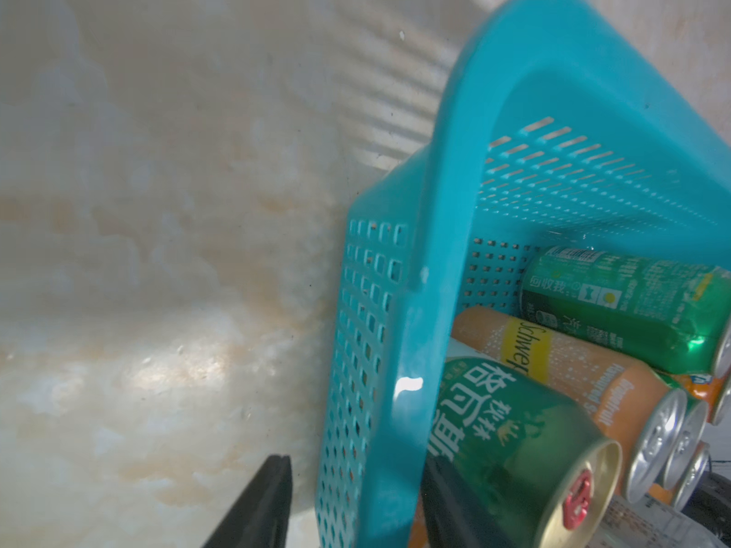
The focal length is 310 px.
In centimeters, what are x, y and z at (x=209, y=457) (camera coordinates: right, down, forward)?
(-8.0, 8.8, 14.9)

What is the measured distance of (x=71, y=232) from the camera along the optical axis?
0.10 metres

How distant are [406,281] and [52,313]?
5.16 inches

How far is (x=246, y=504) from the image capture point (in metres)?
0.07

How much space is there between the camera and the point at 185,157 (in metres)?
0.12

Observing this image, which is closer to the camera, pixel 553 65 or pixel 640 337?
pixel 553 65

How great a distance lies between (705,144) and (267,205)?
0.17 meters

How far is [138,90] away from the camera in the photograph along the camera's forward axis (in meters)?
0.11

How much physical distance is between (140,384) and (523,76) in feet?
0.55

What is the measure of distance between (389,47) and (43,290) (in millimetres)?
179

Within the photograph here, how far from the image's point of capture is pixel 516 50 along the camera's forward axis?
67 mm

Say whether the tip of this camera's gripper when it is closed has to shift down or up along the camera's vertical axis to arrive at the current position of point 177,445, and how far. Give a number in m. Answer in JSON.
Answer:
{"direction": "down", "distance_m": 0.023}

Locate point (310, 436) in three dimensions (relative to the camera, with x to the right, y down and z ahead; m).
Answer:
(-0.034, 0.093, 0.181)

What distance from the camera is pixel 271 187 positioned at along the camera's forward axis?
141 mm

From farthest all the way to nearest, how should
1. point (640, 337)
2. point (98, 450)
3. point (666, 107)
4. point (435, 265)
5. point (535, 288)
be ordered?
point (535, 288) > point (640, 337) > point (98, 450) > point (666, 107) > point (435, 265)

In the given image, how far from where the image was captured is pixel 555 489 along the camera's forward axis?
0.10 meters

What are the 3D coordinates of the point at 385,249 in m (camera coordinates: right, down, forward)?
(0.007, -0.008, 0.108)

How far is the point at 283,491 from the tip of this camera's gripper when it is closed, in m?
0.02

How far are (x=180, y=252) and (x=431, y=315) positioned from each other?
0.11 m

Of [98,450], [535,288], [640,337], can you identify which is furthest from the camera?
[535,288]

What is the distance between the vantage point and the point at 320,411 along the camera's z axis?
182mm

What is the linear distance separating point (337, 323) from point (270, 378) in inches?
1.79

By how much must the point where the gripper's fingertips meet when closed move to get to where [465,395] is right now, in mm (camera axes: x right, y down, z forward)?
(46, -8, 32)

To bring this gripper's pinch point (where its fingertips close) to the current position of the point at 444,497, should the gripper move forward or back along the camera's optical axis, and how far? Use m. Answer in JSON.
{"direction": "back", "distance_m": 0.021}

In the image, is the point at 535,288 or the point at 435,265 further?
the point at 535,288

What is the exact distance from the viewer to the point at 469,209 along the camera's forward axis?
6.9 centimetres

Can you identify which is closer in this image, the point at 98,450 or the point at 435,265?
the point at 435,265
